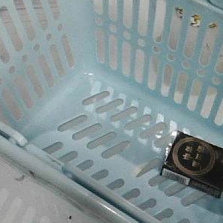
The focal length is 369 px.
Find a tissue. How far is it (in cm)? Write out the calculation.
Location: (199, 163)
Edges: (189, 186), (207, 141)
Span in pixels = sqrt((207 - 189)^2 + (186 - 141)^2) = 48 px
True span: about 5.5 cm
Depth = focal length * true span / span in pixels = 369 * 5.5 / 48 = 42.3 cm
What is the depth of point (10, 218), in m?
0.40
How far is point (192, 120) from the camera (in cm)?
46.0
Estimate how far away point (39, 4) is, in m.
0.37
